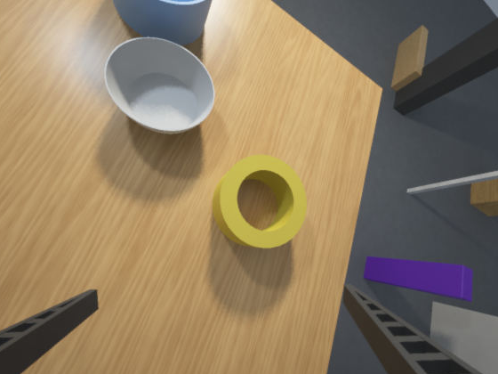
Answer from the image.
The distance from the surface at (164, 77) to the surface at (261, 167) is 17.3 cm.
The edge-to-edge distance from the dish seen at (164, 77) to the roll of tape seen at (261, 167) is 6.1 cm.
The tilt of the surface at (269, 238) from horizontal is 0°.
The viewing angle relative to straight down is 23°.
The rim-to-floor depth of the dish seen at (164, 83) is 3.9 cm.
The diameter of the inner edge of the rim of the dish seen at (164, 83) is 10.7 cm.
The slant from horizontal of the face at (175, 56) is 72°.
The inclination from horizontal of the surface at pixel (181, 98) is 0°.
